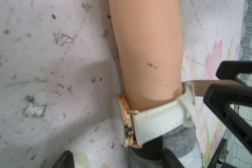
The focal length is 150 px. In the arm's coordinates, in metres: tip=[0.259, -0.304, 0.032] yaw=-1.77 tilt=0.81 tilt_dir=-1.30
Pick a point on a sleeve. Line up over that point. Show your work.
Sleeve: at (147, 166)
Spot straight below the gripper: (97, 145)
Offset right in the image ~ 0.018 m
Offset up in the image ~ -0.008 m
Image right, in the arm's axes = (cos(yaw), sin(yaw)) = (cos(-1.77), sin(-1.77)) = (-0.198, -0.980)
Image up, in the arm's axes = (-sin(yaw), cos(yaw)) = (0.980, -0.198)
Move = offset right * image right + offset up * image up = 0.018 * (-0.198, -0.980) + (-0.008) * (0.980, -0.198) = (-0.011, -0.016) m
New position = tip + move = (0.259, -0.304) + (-0.011, -0.016) = (0.248, -0.320) m
Length of the move = sqrt((-0.011)**2 + (-0.016)**2) = 0.019 m
Lined up already (within 0.02 m)? 0.019 < 0.02, so yes
